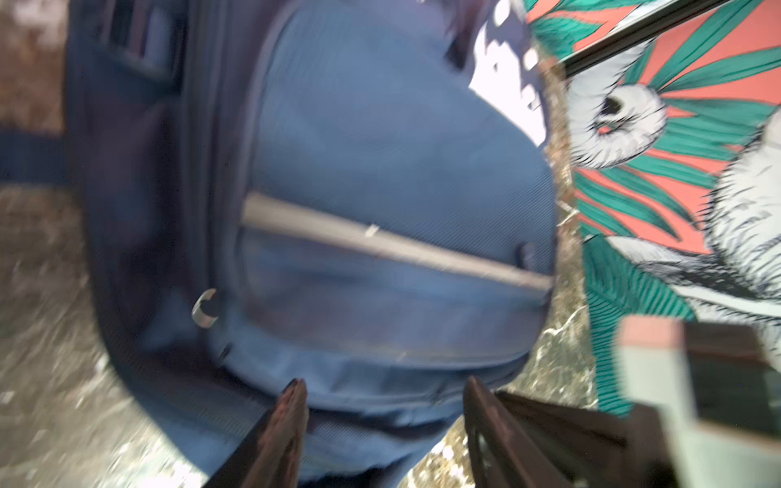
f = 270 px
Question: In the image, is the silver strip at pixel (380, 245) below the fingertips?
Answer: no

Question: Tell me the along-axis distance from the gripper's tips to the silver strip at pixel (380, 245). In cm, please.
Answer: 5.9 cm

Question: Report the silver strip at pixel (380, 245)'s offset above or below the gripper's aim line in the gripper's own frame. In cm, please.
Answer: 2.2 cm up

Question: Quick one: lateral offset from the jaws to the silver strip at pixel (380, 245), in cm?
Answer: 0.2 cm left

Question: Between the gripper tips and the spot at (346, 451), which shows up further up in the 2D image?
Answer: the gripper tips

